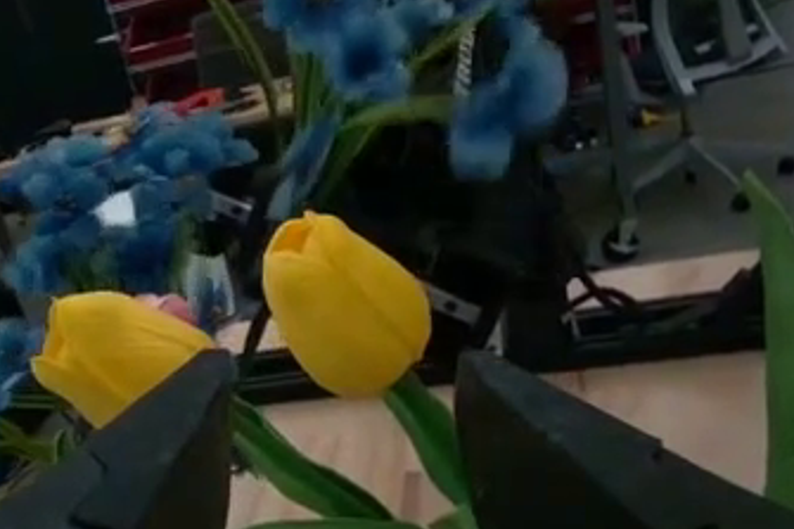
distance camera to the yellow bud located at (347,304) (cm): 17
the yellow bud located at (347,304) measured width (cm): 4
